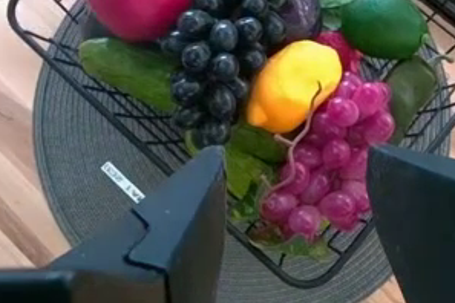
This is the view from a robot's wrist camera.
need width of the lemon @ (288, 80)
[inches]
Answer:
approximately 1.7 inches
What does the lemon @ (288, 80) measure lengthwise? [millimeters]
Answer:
approximately 73 millimeters
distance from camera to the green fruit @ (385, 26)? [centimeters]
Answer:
approximately 35.4 centimeters
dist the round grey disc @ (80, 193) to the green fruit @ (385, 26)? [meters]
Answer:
approximately 0.287 meters
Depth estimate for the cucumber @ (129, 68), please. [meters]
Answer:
approximately 0.337 meters
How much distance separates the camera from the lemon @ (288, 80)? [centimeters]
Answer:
approximately 30.8 centimeters
